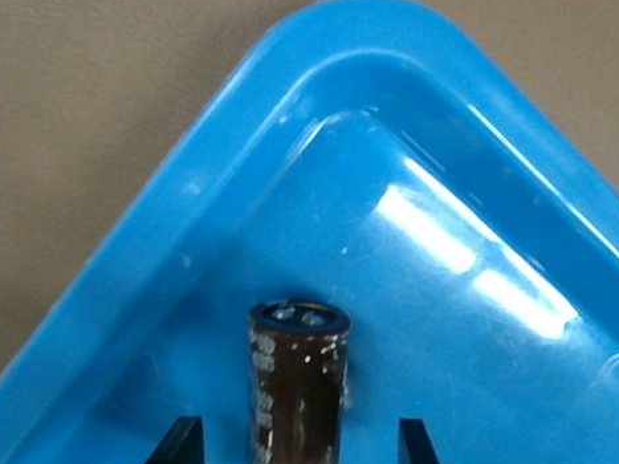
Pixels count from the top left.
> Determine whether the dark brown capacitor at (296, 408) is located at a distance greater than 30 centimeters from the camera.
No.
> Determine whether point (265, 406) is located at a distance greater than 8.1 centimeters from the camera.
Yes.
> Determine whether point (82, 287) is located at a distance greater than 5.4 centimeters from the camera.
Yes.
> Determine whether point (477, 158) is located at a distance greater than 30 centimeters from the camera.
No.
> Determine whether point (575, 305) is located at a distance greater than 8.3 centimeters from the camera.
Yes.
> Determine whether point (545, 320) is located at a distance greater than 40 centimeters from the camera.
No.
